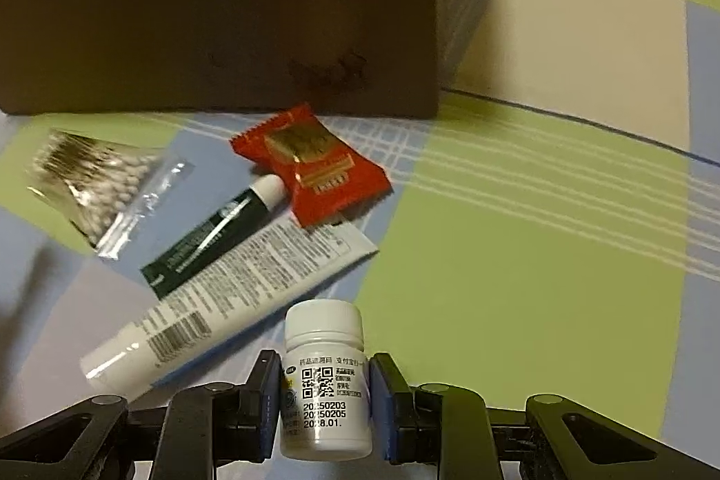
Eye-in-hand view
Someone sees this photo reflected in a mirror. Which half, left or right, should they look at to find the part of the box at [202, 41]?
right
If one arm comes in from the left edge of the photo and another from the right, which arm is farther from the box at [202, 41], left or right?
right
